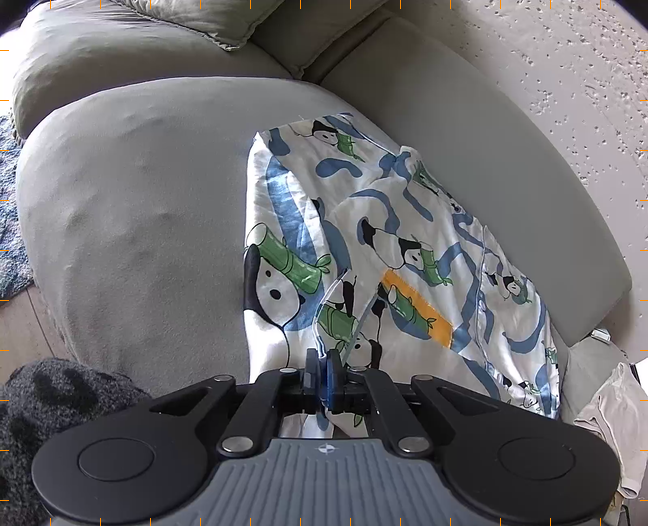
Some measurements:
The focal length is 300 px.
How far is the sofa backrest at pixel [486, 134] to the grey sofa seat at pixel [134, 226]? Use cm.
Looks like 57.9 cm.
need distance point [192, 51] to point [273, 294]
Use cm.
~48.0 cm
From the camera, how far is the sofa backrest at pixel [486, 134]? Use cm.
Estimated at 46.1 cm.
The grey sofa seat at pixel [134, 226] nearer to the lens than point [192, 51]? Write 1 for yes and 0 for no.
1
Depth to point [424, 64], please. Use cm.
45.5 cm or so.
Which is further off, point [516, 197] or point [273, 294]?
Point [516, 197] is the more distant one.
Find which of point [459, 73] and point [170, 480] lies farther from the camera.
Point [459, 73] sits farther back.
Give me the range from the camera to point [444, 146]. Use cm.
Maybe 49.8 cm.
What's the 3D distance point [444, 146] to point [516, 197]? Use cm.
Somewhere around 17.2 cm.
